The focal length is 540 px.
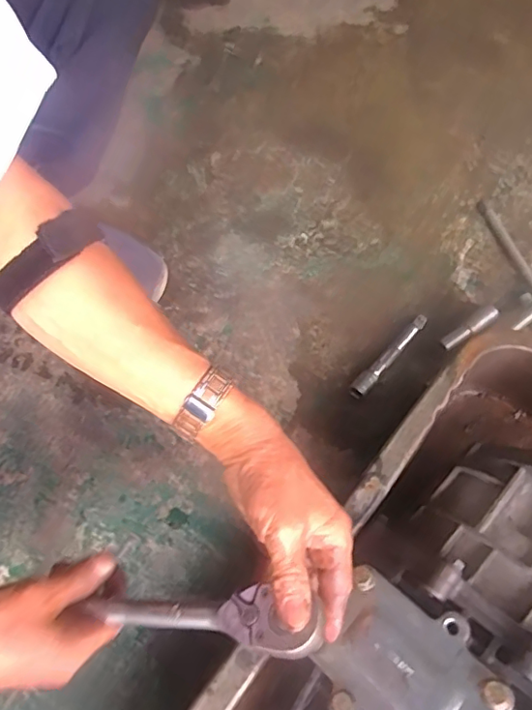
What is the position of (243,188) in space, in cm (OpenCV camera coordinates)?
(-2.9, -21.3, 69.1)

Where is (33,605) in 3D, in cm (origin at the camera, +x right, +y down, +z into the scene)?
(-14.8, 15.9, 34.5)

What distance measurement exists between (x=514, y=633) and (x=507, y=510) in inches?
3.41

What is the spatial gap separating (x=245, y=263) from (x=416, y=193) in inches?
9.66

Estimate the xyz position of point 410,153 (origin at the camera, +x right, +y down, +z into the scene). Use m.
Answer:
(0.195, -0.271, 0.729)

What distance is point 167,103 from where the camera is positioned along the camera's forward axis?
2.395 feet

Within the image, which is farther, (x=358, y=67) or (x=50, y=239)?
(x=358, y=67)

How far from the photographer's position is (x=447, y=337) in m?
0.605

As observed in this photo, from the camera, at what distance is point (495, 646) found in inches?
14.17

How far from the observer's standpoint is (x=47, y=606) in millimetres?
350

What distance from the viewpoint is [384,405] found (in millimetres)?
584

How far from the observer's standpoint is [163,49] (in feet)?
2.509

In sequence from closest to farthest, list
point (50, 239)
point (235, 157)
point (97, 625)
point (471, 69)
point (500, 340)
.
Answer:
point (97, 625) → point (500, 340) → point (50, 239) → point (235, 157) → point (471, 69)

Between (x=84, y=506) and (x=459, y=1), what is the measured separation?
957 mm

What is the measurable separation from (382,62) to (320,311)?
0.421 m

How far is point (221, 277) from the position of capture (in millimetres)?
641

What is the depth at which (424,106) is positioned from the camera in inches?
30.02

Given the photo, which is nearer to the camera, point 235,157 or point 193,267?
point 193,267

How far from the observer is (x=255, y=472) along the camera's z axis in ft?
1.107

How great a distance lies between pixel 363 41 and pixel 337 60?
5.9 centimetres

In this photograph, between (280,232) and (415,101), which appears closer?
(280,232)

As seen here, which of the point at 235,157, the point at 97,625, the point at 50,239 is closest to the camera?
the point at 97,625

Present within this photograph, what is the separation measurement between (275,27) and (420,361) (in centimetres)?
54.4
